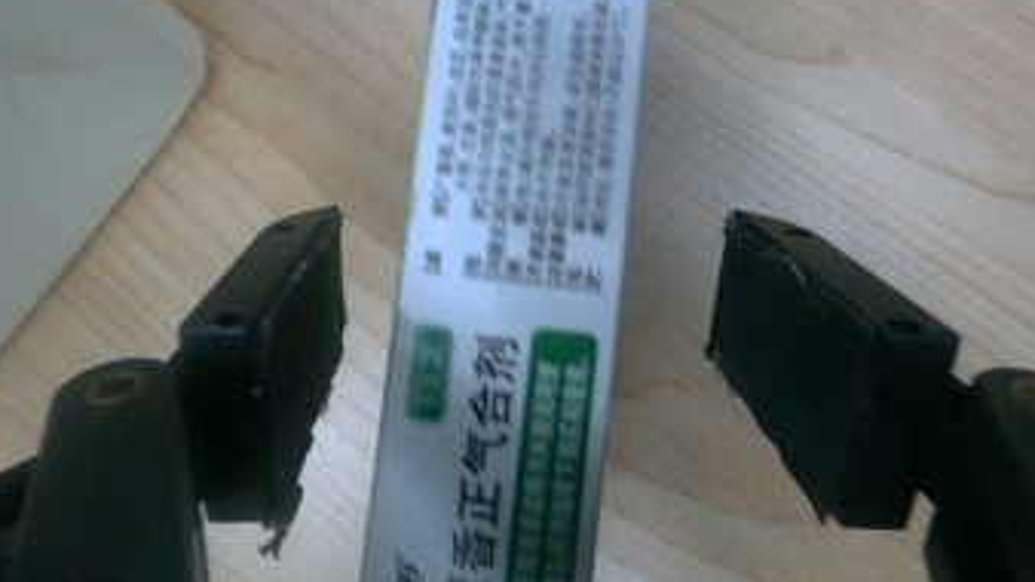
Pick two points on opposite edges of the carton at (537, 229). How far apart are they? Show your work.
Actual span ≈ 2.7 cm
Edges: (411, 216), (624, 238)
Span in the image = √((624 − 411)² + (238 − 216)²) = 214 px
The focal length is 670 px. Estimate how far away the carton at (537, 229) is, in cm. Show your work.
Distance from the camera = focal length × actual span / span in the image = 670 × 2.7 / 214 = 8.5 cm
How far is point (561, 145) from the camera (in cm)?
8.2
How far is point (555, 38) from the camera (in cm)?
8.3
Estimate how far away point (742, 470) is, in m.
0.169
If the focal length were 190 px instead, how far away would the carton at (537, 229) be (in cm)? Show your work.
Distance from the camera = focal length × actual span / span in the image = 190 × 2.7 / 214 = 2.4 cm
